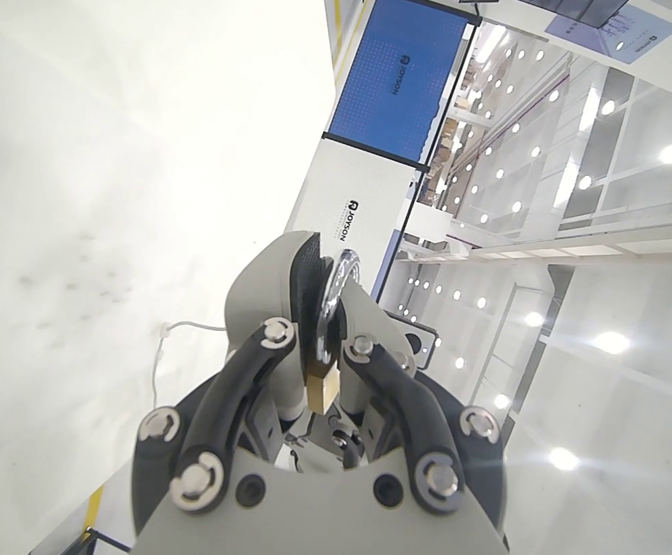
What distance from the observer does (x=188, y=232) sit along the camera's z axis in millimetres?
287

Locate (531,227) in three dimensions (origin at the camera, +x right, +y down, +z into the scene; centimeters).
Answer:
(348.6, -89.2, 574.0)

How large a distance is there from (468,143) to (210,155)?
24.790ft

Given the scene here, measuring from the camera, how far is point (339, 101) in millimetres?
3055

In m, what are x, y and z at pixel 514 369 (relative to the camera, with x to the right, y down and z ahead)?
(3.235, 1.657, 5.907)

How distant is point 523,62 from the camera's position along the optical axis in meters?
5.42

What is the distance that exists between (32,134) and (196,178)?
0.14 meters

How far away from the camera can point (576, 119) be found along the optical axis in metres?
4.98

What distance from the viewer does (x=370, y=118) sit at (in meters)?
3.04

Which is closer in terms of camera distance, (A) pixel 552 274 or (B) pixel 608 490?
(B) pixel 608 490

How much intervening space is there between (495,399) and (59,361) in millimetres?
7241

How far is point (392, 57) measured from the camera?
296.5 centimetres

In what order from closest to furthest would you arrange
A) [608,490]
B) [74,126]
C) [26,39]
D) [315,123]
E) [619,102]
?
[26,39] < [74,126] < [315,123] < [608,490] < [619,102]

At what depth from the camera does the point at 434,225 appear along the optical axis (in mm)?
6200

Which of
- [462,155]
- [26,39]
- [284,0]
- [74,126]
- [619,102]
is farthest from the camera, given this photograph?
[462,155]

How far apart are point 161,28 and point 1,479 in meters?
0.29

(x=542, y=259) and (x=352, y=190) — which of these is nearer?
(x=352, y=190)

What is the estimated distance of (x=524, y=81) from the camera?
5587mm

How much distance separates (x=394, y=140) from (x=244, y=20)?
121.40 inches

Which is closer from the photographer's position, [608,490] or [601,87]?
[608,490]

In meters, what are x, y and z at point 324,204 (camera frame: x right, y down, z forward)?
(-0.110, -0.716, 3.176)

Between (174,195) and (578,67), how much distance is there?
7.09 metres

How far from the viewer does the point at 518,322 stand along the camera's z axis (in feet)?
19.42
